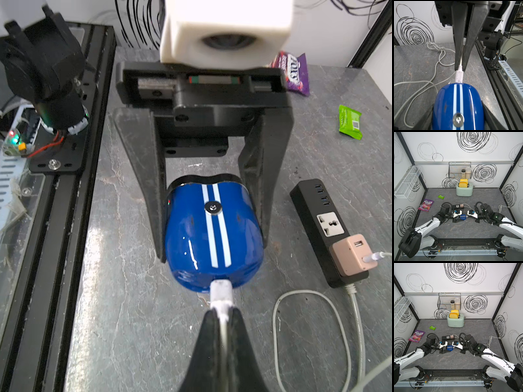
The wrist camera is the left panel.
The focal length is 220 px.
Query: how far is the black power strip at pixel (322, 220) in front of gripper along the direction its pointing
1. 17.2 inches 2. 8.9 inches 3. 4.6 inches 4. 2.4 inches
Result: 2. 8.9 inches
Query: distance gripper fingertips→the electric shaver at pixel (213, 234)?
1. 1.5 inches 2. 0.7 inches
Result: 1. 1.5 inches
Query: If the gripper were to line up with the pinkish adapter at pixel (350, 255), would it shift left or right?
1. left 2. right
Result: 2. right
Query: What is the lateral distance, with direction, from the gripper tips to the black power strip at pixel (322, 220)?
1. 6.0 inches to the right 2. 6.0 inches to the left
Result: 1. 6.0 inches to the right
